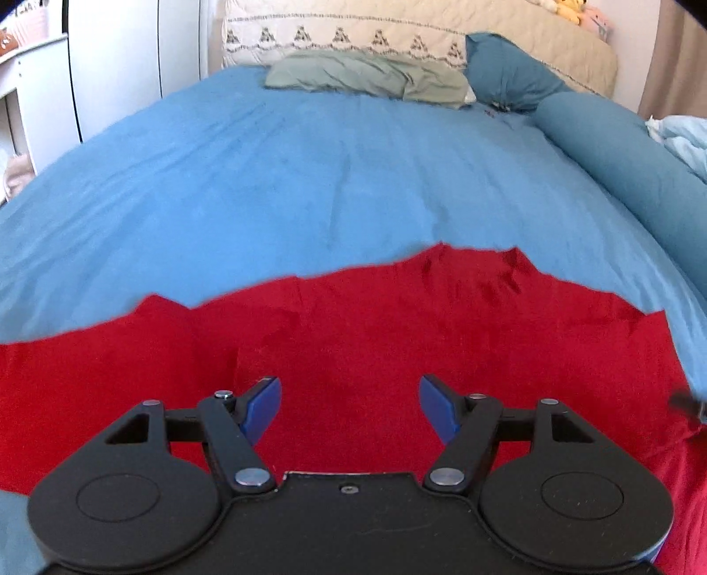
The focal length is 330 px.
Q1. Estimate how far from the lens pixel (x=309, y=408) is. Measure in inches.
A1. 7.1 in.

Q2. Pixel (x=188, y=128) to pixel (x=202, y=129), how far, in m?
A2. 0.036 m.

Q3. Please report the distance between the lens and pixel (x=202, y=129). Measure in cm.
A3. 50.2 cm.

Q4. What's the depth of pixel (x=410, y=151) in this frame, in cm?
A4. 49.2 cm.

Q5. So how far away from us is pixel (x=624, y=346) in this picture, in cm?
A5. 23.0 cm.

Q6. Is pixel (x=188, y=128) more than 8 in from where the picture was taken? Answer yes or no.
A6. Yes.

